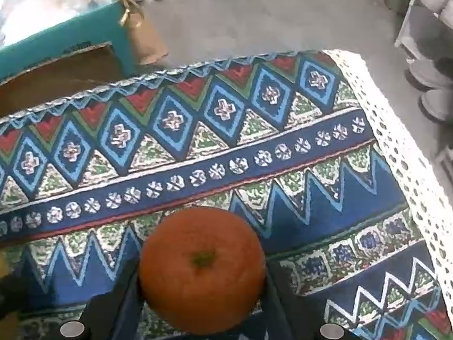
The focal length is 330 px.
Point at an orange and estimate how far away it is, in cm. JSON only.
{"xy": [202, 269], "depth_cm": 9.6}
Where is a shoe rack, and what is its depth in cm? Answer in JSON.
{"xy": [426, 38], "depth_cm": 75.7}
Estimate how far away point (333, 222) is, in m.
0.184
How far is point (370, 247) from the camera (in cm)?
17.0
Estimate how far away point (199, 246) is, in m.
0.100
